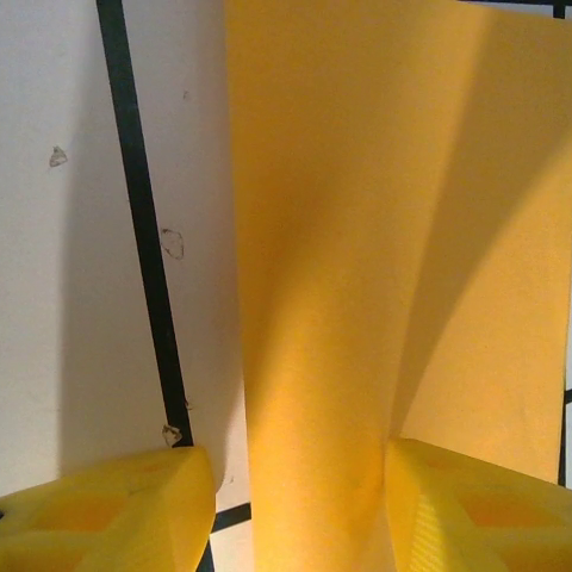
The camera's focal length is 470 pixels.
Measured in the wrist cam image, the paper at (404, 215)'s vertical distance from the end effector's aim line is 4cm up.
As far as I can tell, the paper at (404, 215) is 10cm from the camera.
